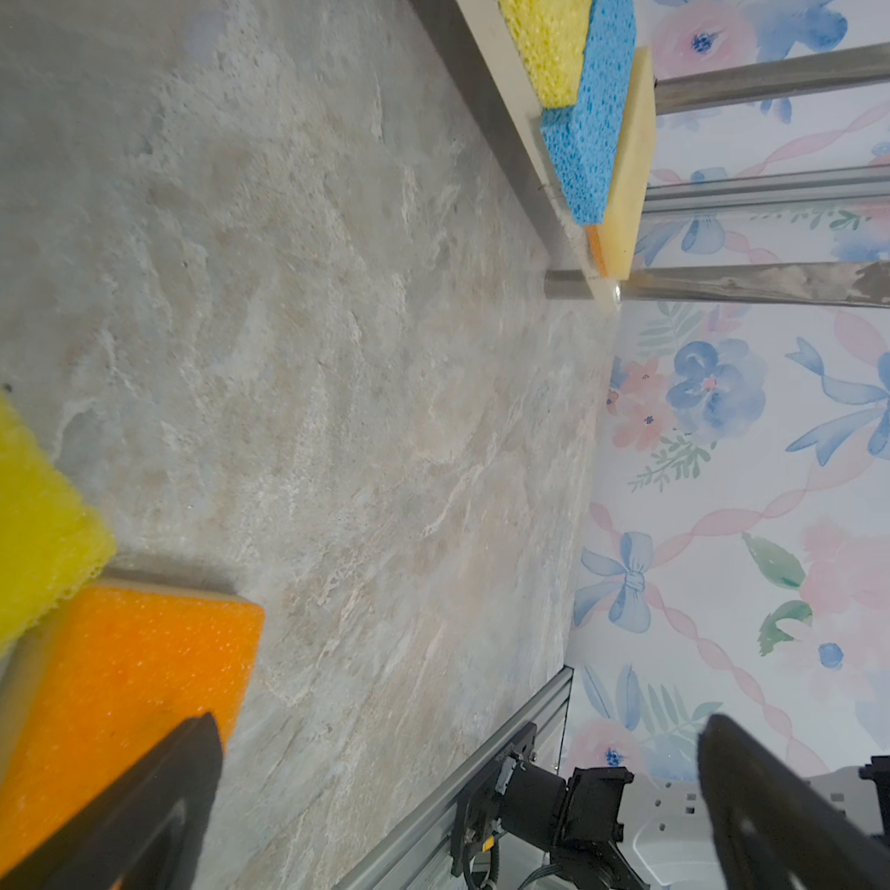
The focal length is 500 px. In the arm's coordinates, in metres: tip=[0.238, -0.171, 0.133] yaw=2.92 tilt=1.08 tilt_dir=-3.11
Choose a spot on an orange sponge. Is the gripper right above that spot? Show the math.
Orange sponge: at (139, 656)
Where the gripper would land: (128, 600)
Error right in the picture ≈ 0.000 m
Error up in the picture ≈ -0.018 m
Picture right, in the arm's axes = (cos(yaw), sin(yaw)) = (cos(2.92), sin(2.92)) = (-0.976, 0.220)
Picture up, in the arm's axes = (-sin(yaw), cos(yaw)) = (-0.220, -0.976)
Move = error right * picture right + error up * picture up = 0.000 * (-0.976, 0.220) + (-0.018) * (-0.220, -0.976) = (0.004, 0.018) m
Target = tip + move = (0.238, -0.171) + (0.004, 0.018) = (0.242, -0.153) m
Length of the move = sqrt(0.004^2 + 0.018^2) = 0.018 m
Lined up (within 0.02 m)? 0.018 < 0.02, so yes
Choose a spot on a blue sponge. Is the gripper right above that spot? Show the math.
Blue sponge: at (580, 127)
Where the gripper would land: (128, 600)
Error right in the picture ≈ 0.195 m
Error up in the picture ≈ 0.159 m
Picture right, in the arm's axes = (cos(yaw), sin(yaw)) = (cos(2.92), sin(2.92)) = (-0.976, 0.220)
Picture up, in the arm's axes = (-sin(yaw), cos(yaw)) = (-0.220, -0.976)
Move = error right * picture right + error up * picture up = 0.195 * (-0.976, 0.220) + 0.159 * (-0.220, -0.976) = (-0.225, -0.112) m
Target = tip + move = (0.238, -0.171) + (-0.225, -0.112) = (0.013, -0.283) m
Length of the move = sqrt((-0.225)^2 + (-0.112)^2) = 0.251 m
Lined up (within 0.02 m)? 0.251 >= 0.02, so no
